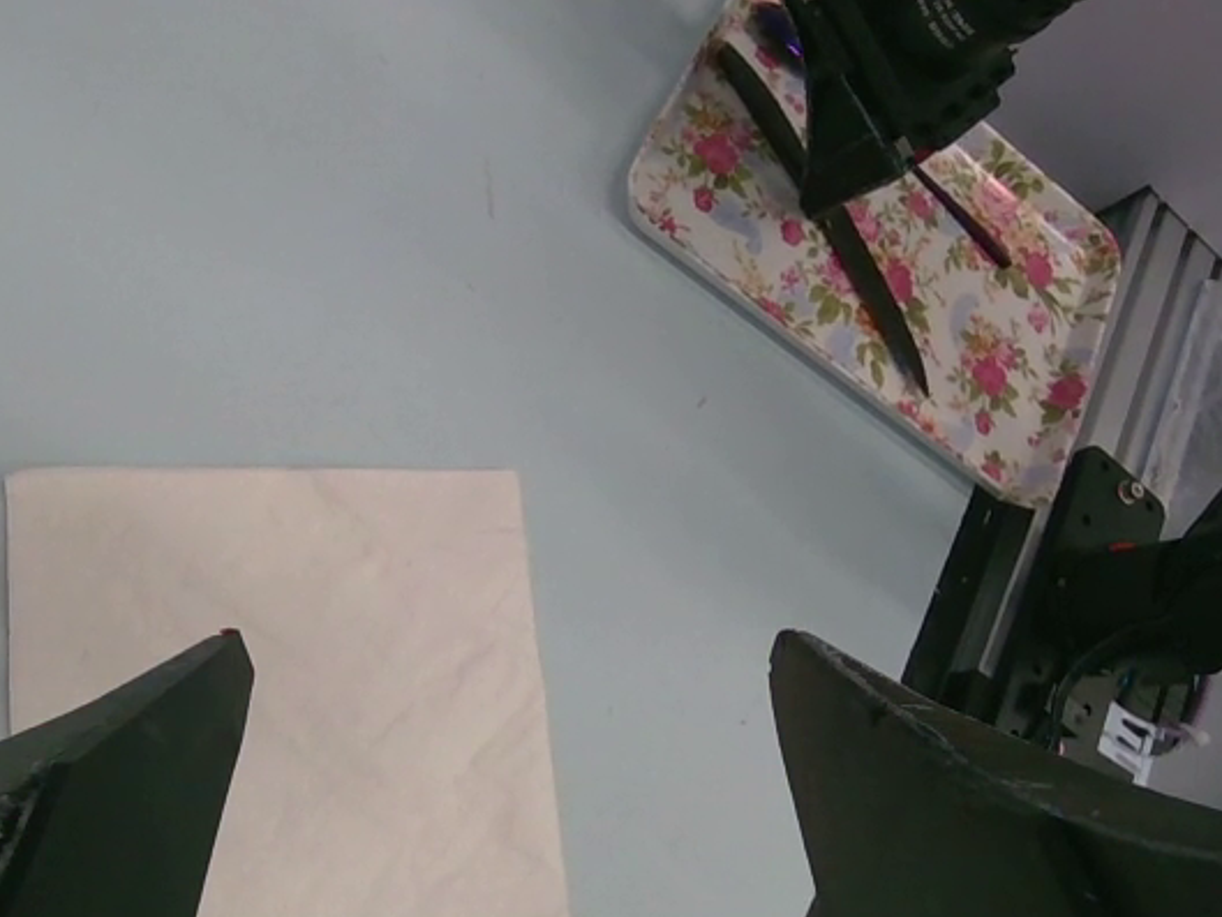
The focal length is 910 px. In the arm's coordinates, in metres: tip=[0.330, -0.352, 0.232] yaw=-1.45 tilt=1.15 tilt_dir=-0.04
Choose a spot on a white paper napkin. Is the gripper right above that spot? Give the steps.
White paper napkin: pixel (386, 848)
Spot straight below the gripper: (318, 724)
Error right in the picture: about 0.028 m
Error up in the picture: about -0.048 m
Picture right, in the arm's axes = (cos(yaw), sin(yaw)) = (cos(-1.45), sin(-1.45)) = (0.121, -0.993)
Picture up, in the arm's axes = (-sin(yaw), cos(yaw)) = (0.993, 0.121)
Move = error right * picture right + error up * picture up = 0.028 * (0.121, -0.993) + (-0.048) * (0.993, 0.121) = (-0.044, -0.034) m
Target = tip + move = (0.330, -0.352) + (-0.044, -0.034) = (0.286, -0.386) m
Length of the move = sqrt((-0.044)^2 + (-0.034)^2) = 0.056 m
Lined up (within 0.02 m)? 0.056 >= 0.02, so no
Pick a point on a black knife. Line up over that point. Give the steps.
Black knife: pixel (869, 287)
Spot straight below the gripper: (318, 724)
Error right in the picture: about 0.282 m
Error up in the picture: about 0.236 m
Picture right, in the arm's axes = (cos(yaw), sin(yaw)) = (cos(-1.45), sin(-1.45)) = (0.121, -0.993)
Picture up, in the arm's axes = (-sin(yaw), cos(yaw)) = (0.993, 0.121)
Move = error right * picture right + error up * picture up = 0.282 * (0.121, -0.993) + 0.236 * (0.993, 0.121) = (0.268, -0.251) m
Target = tip + move = (0.330, -0.352) + (0.268, -0.251) = (0.598, -0.603) m
Length of the move = sqrt(0.268^2 + (-0.251)^2) = 0.367 m
Lined up before the move (within 0.02 m)? 0.367 >= 0.02, so no
